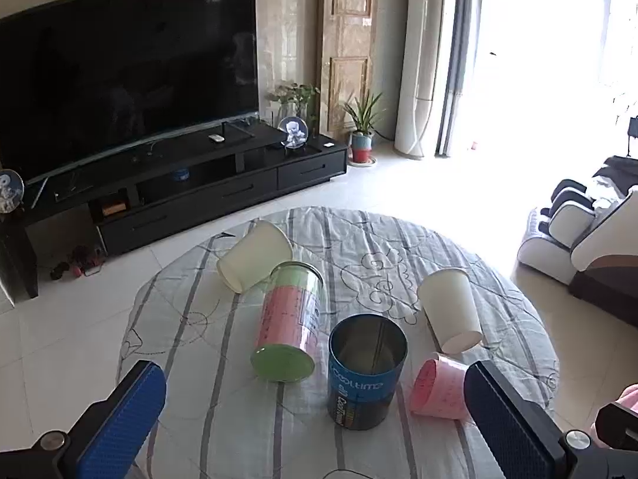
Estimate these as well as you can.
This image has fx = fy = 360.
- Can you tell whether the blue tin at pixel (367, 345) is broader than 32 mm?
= Yes.
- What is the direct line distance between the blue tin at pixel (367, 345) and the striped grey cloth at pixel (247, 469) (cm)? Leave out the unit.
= 16.4
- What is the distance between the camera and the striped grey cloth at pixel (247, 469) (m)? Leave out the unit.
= 0.293
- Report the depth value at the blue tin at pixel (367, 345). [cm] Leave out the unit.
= 31.5
